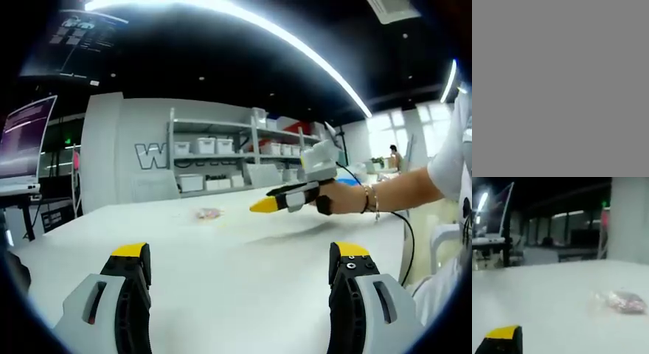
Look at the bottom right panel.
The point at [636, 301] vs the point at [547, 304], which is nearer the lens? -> The point at [636, 301].
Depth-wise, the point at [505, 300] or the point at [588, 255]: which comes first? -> The point at [505, 300].
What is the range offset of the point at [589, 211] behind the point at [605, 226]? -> 0.543 metres.
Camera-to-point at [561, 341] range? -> 0.191 metres.
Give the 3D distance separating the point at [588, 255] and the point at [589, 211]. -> 1.527 metres.
